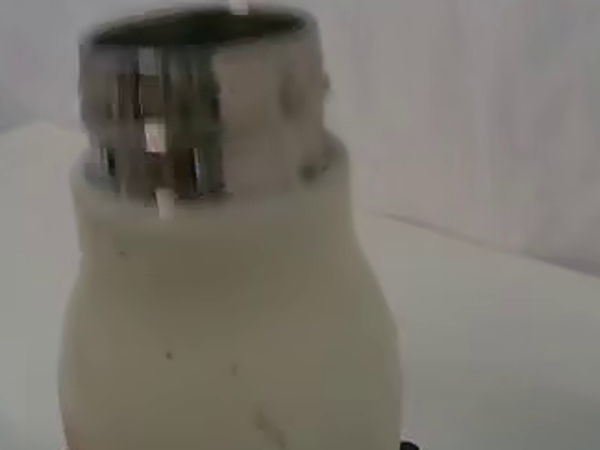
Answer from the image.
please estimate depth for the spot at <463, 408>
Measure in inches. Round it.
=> 14 in
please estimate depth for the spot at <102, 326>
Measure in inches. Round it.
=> 5 in
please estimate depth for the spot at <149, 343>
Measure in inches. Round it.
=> 5 in
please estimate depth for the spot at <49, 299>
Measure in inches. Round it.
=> 17 in
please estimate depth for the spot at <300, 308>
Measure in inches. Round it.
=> 5 in
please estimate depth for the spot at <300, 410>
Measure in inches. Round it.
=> 5 in
